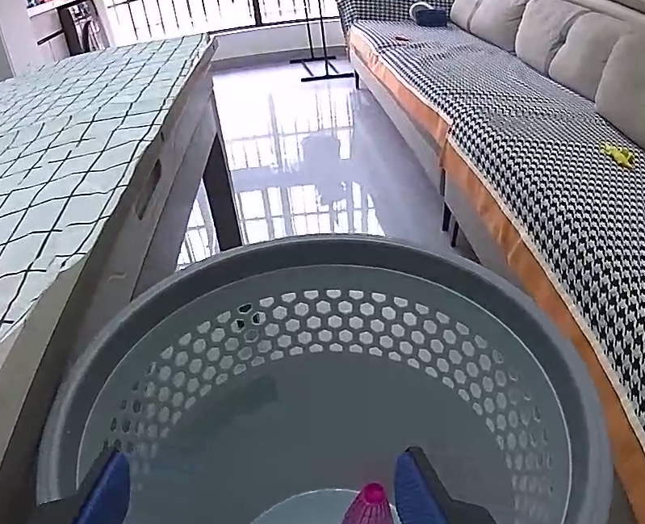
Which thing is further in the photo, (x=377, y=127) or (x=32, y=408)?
(x=377, y=127)

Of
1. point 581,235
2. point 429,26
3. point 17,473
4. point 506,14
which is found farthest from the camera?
point 429,26

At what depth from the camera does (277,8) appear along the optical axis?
3.558m

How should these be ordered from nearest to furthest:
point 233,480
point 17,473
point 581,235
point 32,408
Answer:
point 17,473 < point 32,408 < point 233,480 < point 581,235

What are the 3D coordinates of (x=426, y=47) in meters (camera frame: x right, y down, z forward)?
(0.447, -0.904, 1.910)

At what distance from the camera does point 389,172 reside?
199.6cm

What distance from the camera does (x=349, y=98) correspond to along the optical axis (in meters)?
2.806

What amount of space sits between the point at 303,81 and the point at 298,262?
3089 mm

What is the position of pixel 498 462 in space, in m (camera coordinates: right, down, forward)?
(0.109, 0.115, 0.267)

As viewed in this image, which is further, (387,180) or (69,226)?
(387,180)

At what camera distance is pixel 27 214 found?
328 mm

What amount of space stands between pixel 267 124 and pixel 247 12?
1.661 metres

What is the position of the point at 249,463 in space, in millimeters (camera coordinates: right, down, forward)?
(-54, 154, 354)

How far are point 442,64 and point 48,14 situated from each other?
2.372 meters

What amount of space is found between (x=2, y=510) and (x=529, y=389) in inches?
10.16

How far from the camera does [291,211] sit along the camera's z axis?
1788 mm

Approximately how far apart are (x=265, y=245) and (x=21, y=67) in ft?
8.137

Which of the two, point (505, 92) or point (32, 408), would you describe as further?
point (505, 92)

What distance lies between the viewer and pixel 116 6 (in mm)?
3327

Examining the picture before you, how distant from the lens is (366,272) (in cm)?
30.6

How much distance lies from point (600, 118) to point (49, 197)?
4.656ft

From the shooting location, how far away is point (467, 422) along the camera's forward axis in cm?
29.8

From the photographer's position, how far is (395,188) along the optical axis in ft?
6.158
